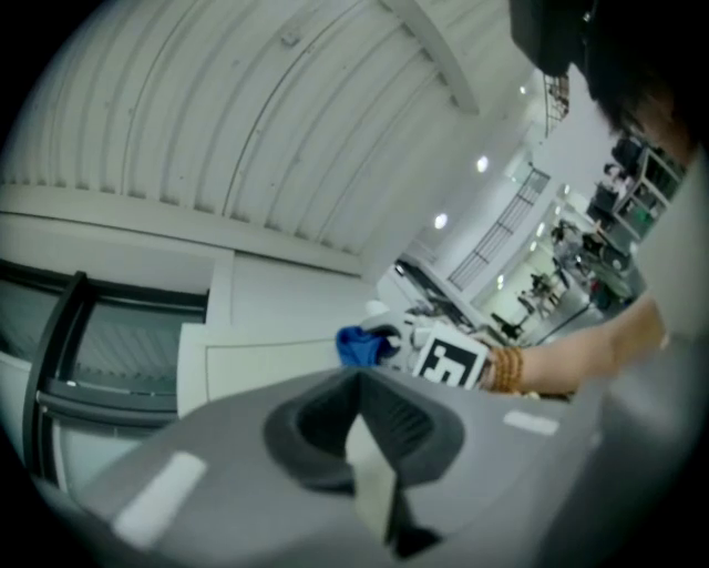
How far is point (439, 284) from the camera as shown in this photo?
5.346 m

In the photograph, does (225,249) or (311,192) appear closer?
(225,249)

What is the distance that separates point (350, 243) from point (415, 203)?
2.259ft

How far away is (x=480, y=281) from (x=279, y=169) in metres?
6.630

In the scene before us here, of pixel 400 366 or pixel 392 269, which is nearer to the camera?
pixel 400 366

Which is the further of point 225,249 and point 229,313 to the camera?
point 225,249

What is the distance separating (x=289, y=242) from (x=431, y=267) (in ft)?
18.414

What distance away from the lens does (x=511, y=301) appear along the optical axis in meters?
5.277

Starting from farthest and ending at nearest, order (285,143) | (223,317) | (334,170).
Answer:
(334,170)
(285,143)
(223,317)

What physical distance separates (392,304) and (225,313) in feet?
4.815

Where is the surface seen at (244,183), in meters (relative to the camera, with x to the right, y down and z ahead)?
(-0.682, -0.617, 0.826)

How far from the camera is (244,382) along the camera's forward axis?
5.76 inches

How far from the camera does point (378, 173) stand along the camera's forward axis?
117.4cm

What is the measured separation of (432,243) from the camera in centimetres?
587.1

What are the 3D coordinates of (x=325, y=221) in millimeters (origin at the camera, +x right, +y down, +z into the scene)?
(-242, -502, 1284)

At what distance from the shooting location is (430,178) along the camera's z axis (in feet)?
3.889

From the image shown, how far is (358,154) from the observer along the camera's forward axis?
1010mm

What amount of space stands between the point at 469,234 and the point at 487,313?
330.4cm

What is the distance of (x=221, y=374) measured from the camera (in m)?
0.137

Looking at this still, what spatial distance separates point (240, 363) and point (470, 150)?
1.907 meters

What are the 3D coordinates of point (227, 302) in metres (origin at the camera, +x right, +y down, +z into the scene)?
(-0.569, 0.083, 0.638)

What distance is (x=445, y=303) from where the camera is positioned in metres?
4.499

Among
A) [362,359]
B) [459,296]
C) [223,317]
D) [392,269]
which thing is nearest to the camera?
[362,359]
